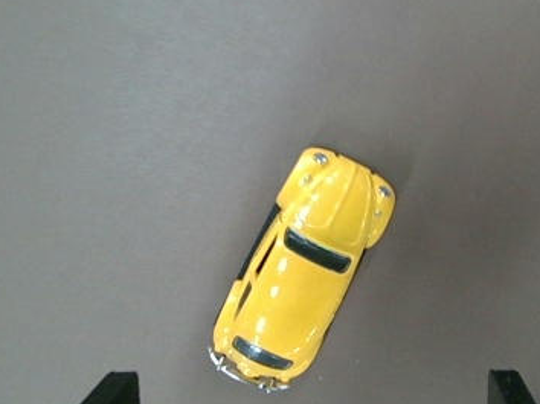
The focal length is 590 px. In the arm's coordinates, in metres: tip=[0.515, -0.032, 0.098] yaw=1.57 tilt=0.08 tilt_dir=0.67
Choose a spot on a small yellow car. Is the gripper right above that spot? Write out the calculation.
Small yellow car: pixel (328, 217)
Spot straight below the gripper: (317, 283)
Error right in the image ≈ 0.005 m
Error up in the image ≈ 0.027 m
Image right, in the arm's axes = (cos(yaw), sin(yaw)) = (cos(1.57), sin(1.57)) = (0.001, 1.000)
Image up, in the arm's axes = (-sin(yaw), cos(yaw)) = (-1.000, 0.001)
Move = error right × image right + error up × image up = 0.005 × (0.001, 1.000) + 0.027 × (-1.000, 0.001) = (-0.027, 0.005) m
Goal = tip + move = (0.515, -0.032) + (-0.027, 0.005) = (0.488, -0.027) m
Length of the move = √((-0.027)² + 0.005²) = 0.027 m
Lined up (within 0.02 m)? 0.027 ≥ 0.02, so no
